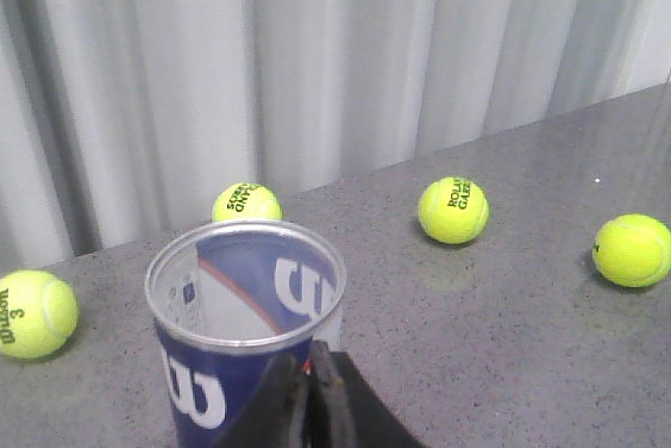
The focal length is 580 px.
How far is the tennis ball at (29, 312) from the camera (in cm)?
43.3
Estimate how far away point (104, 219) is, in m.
0.588
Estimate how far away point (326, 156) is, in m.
0.705
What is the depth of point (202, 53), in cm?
55.3
